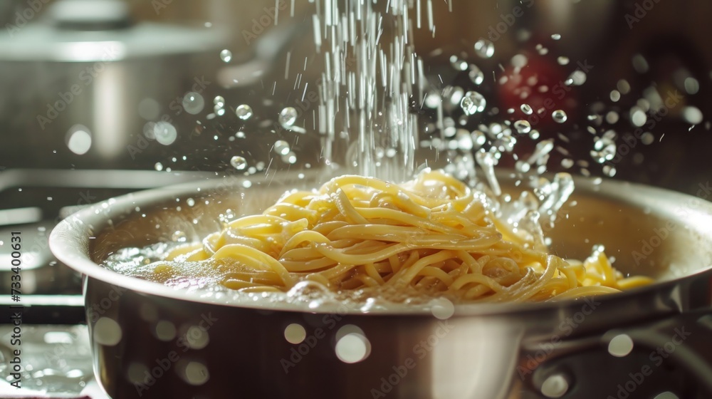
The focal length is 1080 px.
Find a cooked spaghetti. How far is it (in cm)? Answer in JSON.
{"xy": [393, 246], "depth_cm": 37.7}
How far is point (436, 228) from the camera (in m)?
0.383
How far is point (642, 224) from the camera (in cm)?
39.7
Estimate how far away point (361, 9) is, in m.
0.444
